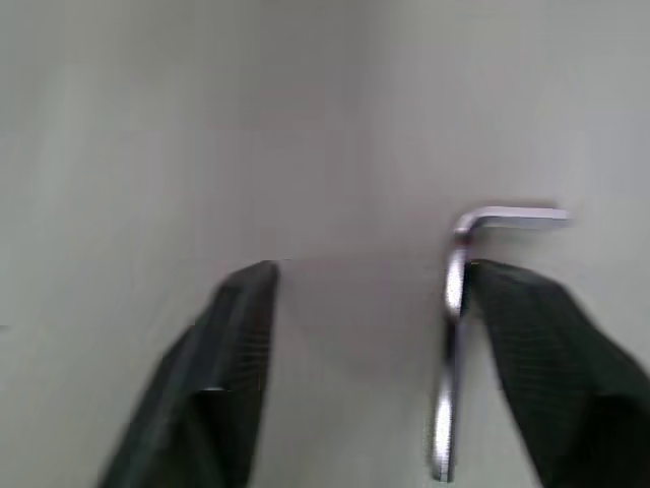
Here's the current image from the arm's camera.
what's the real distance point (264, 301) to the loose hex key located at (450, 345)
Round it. 5 centimeters
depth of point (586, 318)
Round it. 7 centimeters
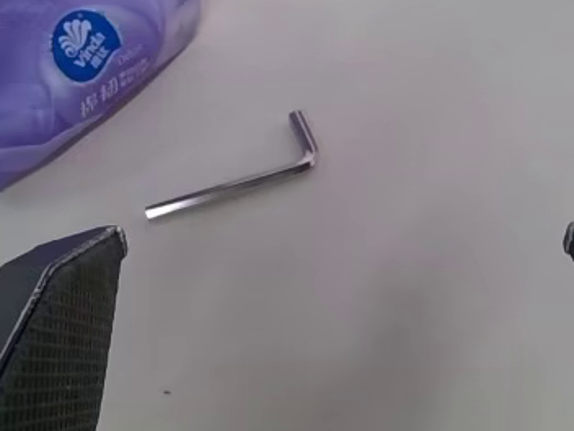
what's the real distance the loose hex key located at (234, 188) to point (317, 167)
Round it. 3 centimeters
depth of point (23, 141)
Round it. 22 centimeters
